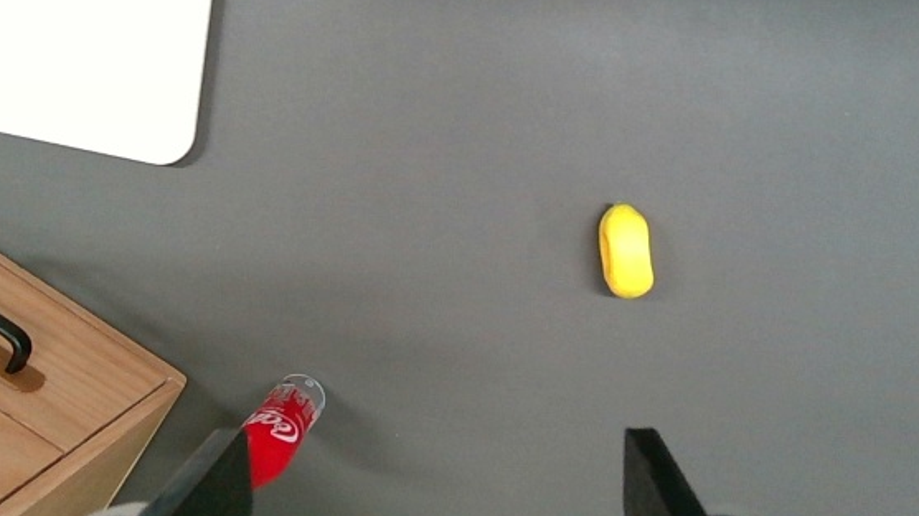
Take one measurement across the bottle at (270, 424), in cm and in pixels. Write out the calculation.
Actual span ≈ 4.8 cm
Endpoints: (254, 413), (299, 444)
Span in the image = sqrt((299 - 254)^2 + (444 - 413)^2) = 55 px
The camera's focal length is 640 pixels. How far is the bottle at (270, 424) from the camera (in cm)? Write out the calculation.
Depth = focal length * actual span / span in the image = 640 * 4.8 / 55 = 55.9 cm
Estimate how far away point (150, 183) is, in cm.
61.3
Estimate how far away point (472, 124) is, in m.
0.59
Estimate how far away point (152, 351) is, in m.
0.64
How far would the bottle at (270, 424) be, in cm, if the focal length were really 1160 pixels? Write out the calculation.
Depth = focal length * actual span / span in the image = 1160 * 4.8 / 55 = 101.2 cm
